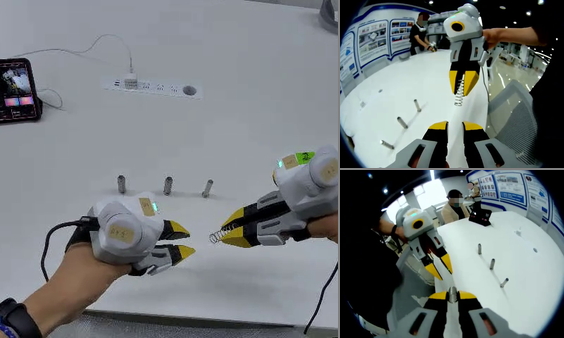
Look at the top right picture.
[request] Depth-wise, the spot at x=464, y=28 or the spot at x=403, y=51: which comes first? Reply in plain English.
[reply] The spot at x=464, y=28, I think.
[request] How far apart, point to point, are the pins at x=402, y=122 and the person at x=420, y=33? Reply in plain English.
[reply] It comes to 154.1 centimetres.
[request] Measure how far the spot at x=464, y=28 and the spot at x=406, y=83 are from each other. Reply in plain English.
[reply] Roughly 44.4 centimetres in a straight line.
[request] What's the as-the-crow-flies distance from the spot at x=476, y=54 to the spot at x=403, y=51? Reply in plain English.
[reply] Estimated: 255.8 centimetres.
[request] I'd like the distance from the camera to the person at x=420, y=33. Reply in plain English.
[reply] 115.9 centimetres, roughly.
